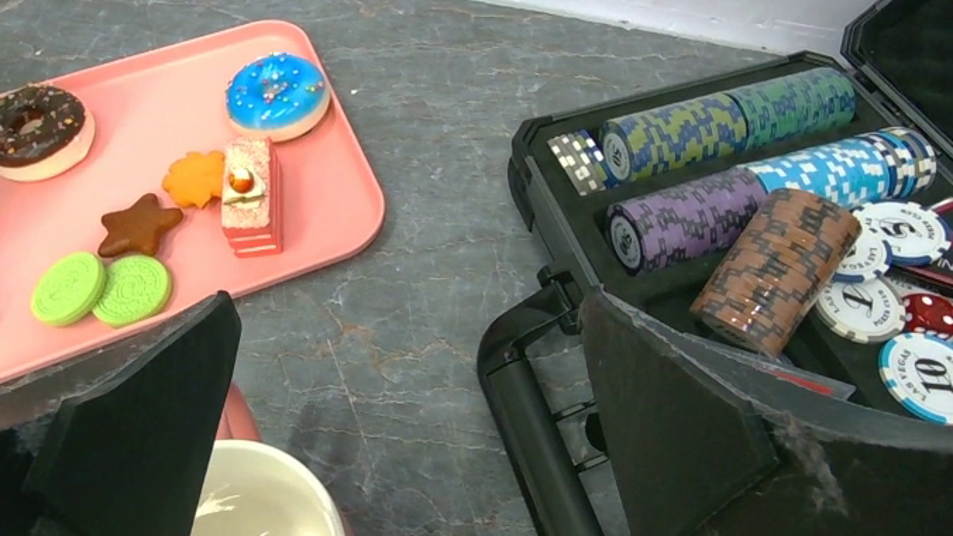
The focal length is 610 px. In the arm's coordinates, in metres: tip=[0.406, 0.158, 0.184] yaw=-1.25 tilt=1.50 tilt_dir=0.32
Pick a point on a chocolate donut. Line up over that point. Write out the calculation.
Chocolate donut: pixel (16, 140)
Going straight down, the gripper lands at: (418, 478)
Gap right in the image ~ -0.246 m
Gap up in the image ~ 0.192 m
Image right, in the arm's axes = (cos(yaw), sin(yaw)) = (cos(-1.25), sin(-1.25)) = (0.315, -0.949)
Image up, in the arm's axes = (-sin(yaw), cos(yaw)) = (0.949, 0.315)
Move = gap right * image right + gap up * image up = -0.246 * (0.315, -0.949) + 0.192 * (0.949, 0.315) = (0.105, 0.294) m
New position = tip + move = (0.406, 0.158) + (0.105, 0.294) = (0.511, 0.452) m
Length of the move = sqrt(0.105**2 + 0.294**2) = 0.312 m
Already lined up (within 0.02 m)? 0.312 >= 0.02, so no
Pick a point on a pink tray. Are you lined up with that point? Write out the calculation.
Pink tray: pixel (154, 93)
Going straight down, the gripper lands at: (418, 478)
Gap right in the image ~ -0.185 m
Gap up in the image ~ 0.261 m
Image right, in the arm's axes = (cos(yaw), sin(yaw)) = (cos(-1.25), sin(-1.25)) = (0.315, -0.949)
Image up, in the arm's axes = (-sin(yaw), cos(yaw)) = (0.949, 0.315)
Move = gap right * image right + gap up * image up = -0.185 * (0.315, -0.949) + 0.261 * (0.949, 0.315) = (0.189, 0.258) m
New position = tip + move = (0.406, 0.158) + (0.189, 0.258) = (0.595, 0.416) m
Length of the move = sqrt(0.189**2 + 0.258**2) = 0.320 m
Lined up (within 0.02 m)? 0.320 >= 0.02, so no
